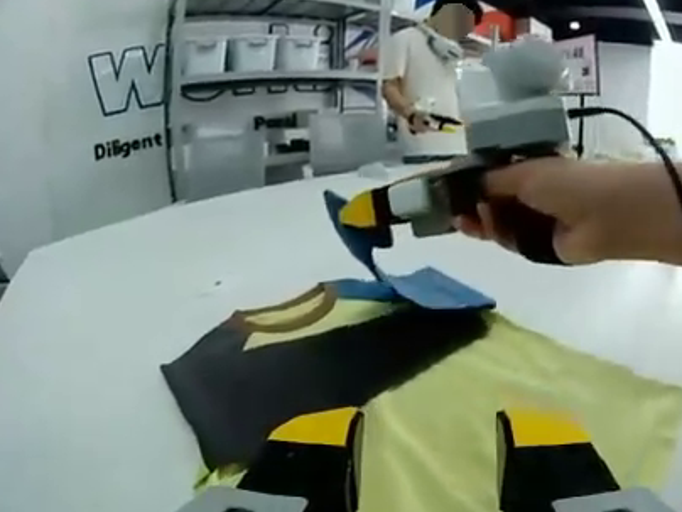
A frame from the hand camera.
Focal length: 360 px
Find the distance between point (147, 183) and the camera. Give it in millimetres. About 2305 millimeters
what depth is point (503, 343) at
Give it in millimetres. About 331 millimeters
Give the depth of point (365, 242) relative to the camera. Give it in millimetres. About 289 millimeters
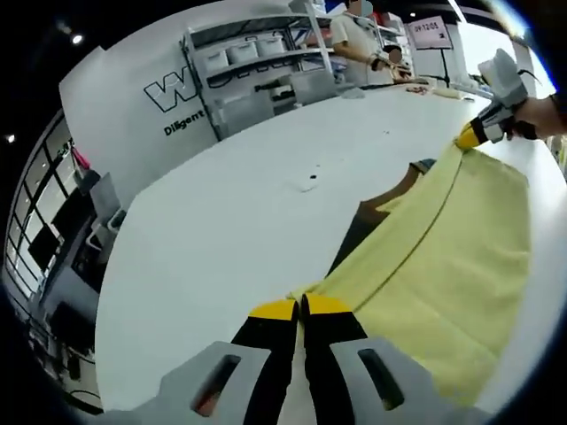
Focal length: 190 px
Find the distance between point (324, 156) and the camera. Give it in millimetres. About 328 millimeters
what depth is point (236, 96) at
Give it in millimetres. About 2021 millimeters
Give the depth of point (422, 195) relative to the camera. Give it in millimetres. About 166 millimeters
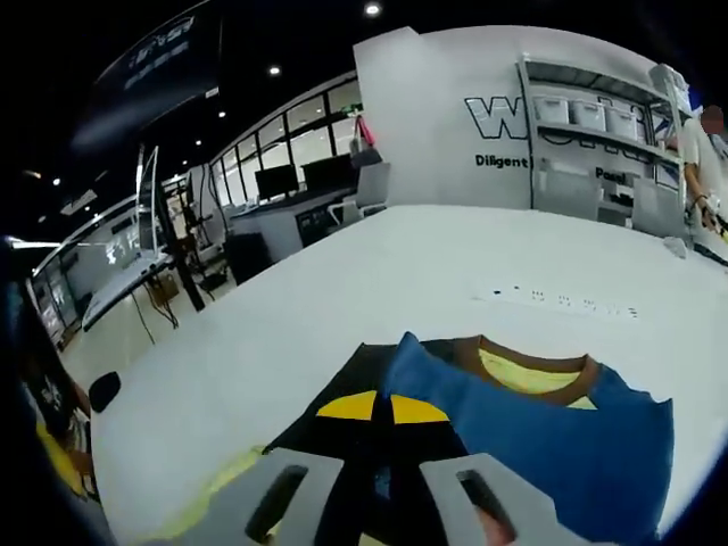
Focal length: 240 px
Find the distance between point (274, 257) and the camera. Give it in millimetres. About 2236 millimeters
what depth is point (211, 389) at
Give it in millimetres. About 208 millimeters
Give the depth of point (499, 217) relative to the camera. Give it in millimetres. About 636 millimeters
